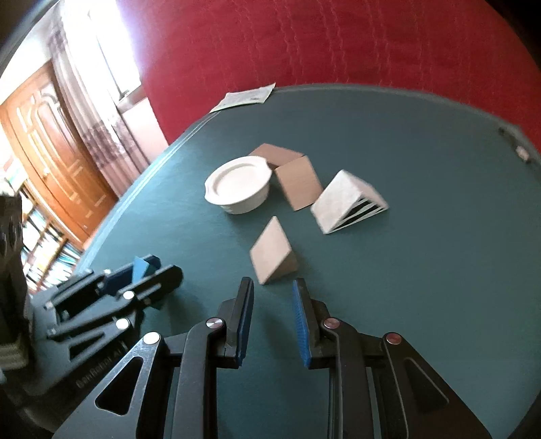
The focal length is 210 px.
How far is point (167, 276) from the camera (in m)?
0.13
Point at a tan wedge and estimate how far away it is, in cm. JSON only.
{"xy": [272, 252], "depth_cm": 13.4}
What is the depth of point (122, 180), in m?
1.68
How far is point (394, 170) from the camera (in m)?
0.17
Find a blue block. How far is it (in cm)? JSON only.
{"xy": [140, 267], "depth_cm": 12.8}
